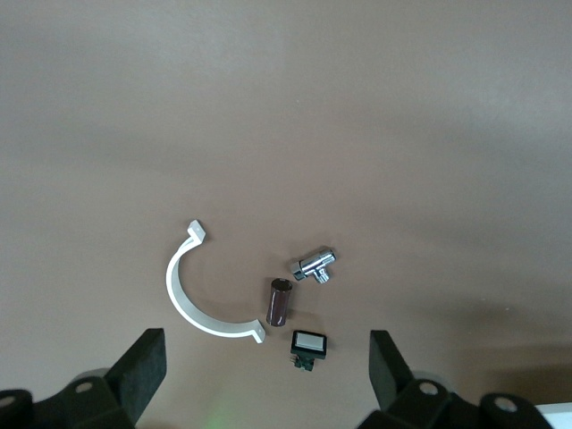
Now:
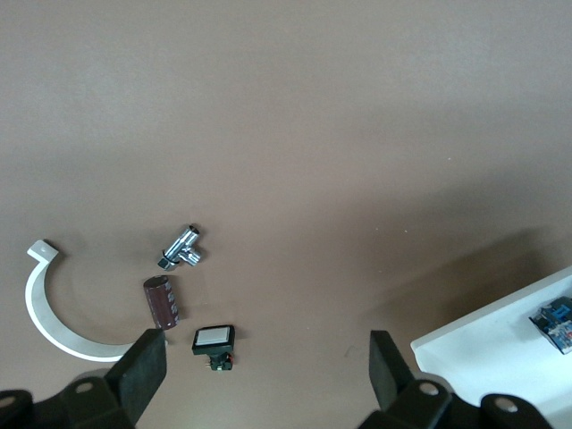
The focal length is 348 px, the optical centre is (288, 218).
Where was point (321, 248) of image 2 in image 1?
[429, 300]
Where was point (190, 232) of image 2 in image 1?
[330, 256]
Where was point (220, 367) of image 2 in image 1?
[303, 367]
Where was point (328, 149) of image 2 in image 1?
[474, 224]
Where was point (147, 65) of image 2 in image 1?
[352, 109]
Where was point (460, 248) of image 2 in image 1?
[547, 336]
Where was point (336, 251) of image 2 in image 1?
[441, 306]
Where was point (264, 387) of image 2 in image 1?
[328, 391]
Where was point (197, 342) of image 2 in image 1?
[297, 344]
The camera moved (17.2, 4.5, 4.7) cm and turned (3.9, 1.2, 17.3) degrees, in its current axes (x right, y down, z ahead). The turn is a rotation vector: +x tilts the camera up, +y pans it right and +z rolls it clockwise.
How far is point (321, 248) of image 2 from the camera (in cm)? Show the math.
Same point in image 1: (429, 300)
Lens distortion: small
Corrected for the turn = (429, 300) rotated by (-3.9, -1.2, -17.3) degrees = (444, 279)
Disparity in x = 444 − 321 = 123 px
Pixels from centre = 444 − 288 = 156 px
Depth = (focal length × move right − pixels from centre × move ahead) / disparity = (348 × 17.2 − 156 × 4.7) / 123 = (5985.6 − 733.2) / 123 = 5252.4 / 123 = 42.7 cm
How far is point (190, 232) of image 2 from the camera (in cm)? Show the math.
Same point in image 1: (330, 256)
Lens distortion: small
Corrected for the turn = (330, 256) rotated by (-3.9, -1.2, -17.3) degrees = (336, 266)
Disparity in x = 336 − 190 = 146 px
Pixels from centre = 336 − 288 = 48 px
Depth = (focal length × move right − pixels from centre × move ahead) / disparity = (348 × 17.2 − 48 × 4.7) / 146 = (5985.6 − 225.6) / 146 = 5760 / 146 = 39.5 cm
